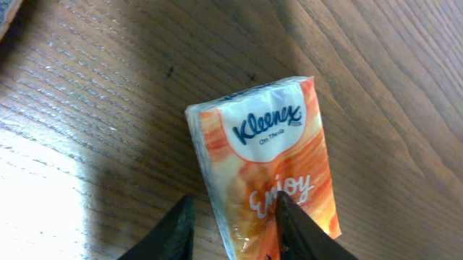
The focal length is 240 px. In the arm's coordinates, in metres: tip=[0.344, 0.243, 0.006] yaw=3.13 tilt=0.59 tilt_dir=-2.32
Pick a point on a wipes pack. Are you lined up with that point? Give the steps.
Wipes pack: pixel (256, 129)
Going straight down, the gripper lands at: (228, 215)
Gap right in the picture ≈ 0.006 m
Gap up in the picture ≈ 0.035 m
Picture right, in the arm's axes = (cos(yaw), sin(yaw)) = (cos(3.13), sin(3.13)) = (-1.000, 0.012)
Picture up, in the arm's axes = (-sin(yaw), cos(yaw)) = (-0.012, -1.000)
Move = gap right · picture right + gap up · picture up = 0.006 · (-1.000, 0.012) + 0.035 · (-0.012, -1.000) = (-0.006, -0.035) m
Target = tip + move = (0.344, 0.243) + (-0.006, -0.035) = (0.338, 0.208) m
Length of the move = √((-0.006)² + (-0.035)²) = 0.036 m
Lined up (within 0.02 m)? 0.036 ≥ 0.02, so no
